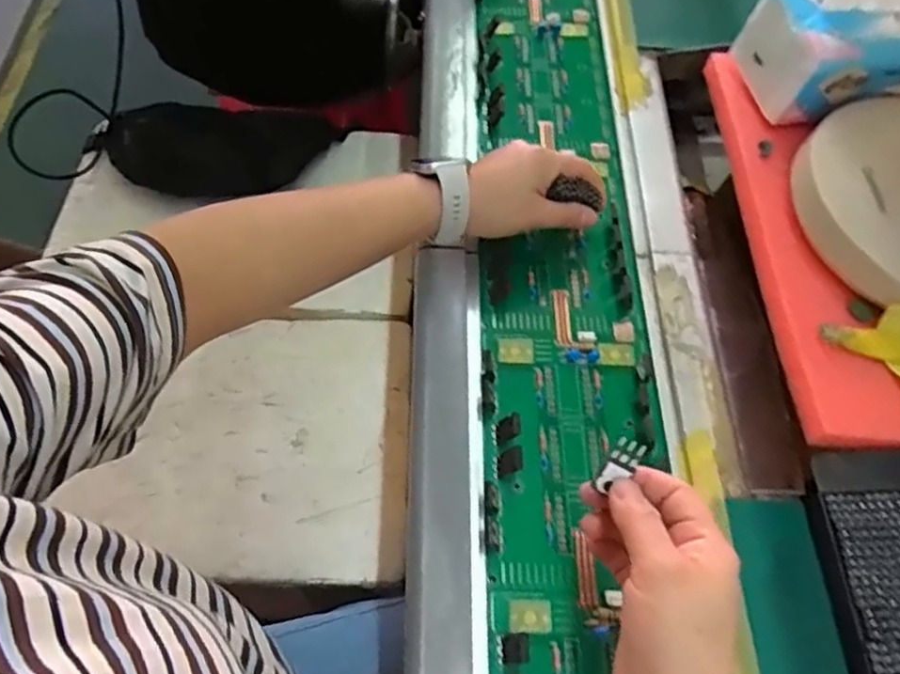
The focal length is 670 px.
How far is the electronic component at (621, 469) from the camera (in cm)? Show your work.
Edge pixels: (634, 438), (600, 493)
Actual span: about 3.3 cm
Apparent span = sqrt((634 - 600)^2 + (493 - 438)^2) = 65 px
Distance from the camera = focal length * actual span / apparent span = 670 * 3.3 / 65 = 34.0 cm
